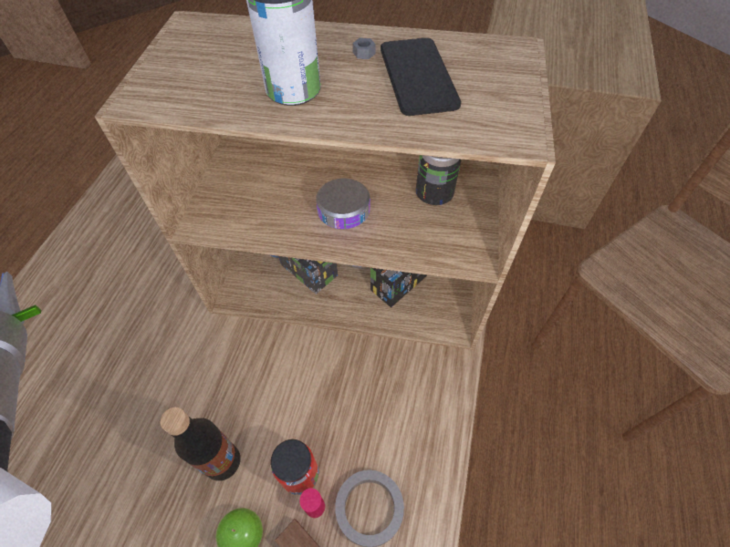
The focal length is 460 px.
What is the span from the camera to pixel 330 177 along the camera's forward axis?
0.800 meters

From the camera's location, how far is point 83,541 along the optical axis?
2.301 ft

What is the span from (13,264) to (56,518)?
149.6 centimetres

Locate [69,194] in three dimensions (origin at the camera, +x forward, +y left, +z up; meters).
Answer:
(2.044, 1.300, 0.348)

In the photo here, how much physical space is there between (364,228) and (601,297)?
0.786m

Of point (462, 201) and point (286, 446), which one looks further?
point (462, 201)

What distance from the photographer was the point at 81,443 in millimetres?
783

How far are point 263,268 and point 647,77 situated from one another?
1.353 metres

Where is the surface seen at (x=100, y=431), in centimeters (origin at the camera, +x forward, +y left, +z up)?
(79.3, 45.2, -27.1)

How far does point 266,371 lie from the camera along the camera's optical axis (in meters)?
0.852

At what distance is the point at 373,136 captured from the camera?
1.687 ft

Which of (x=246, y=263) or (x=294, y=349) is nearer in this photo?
(x=294, y=349)

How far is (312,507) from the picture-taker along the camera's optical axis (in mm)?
662

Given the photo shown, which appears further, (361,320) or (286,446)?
(361,320)

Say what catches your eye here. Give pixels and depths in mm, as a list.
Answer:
- bottle [202,444]: 624 mm
- phone [419,77]: 562 mm
- jar [294,466]: 660 mm
- cylinder [312,502]: 665 mm

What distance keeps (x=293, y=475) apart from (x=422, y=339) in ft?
1.130

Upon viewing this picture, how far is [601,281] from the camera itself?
47.84 inches

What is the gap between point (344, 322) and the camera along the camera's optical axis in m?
0.899
